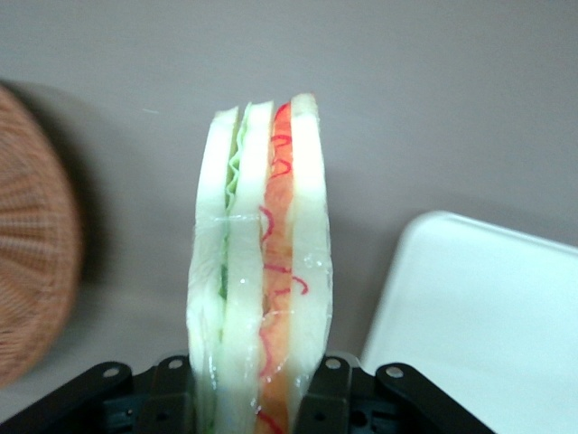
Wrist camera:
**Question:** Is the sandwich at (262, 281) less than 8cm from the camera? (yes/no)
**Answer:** no

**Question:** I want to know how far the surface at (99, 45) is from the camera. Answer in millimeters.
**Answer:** around 298mm

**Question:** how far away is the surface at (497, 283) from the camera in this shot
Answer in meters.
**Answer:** around 0.307m

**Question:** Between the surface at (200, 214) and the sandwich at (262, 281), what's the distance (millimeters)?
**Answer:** around 33mm

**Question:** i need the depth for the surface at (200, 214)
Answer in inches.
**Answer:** around 4.8in

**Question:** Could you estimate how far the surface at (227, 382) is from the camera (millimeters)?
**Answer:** around 101mm

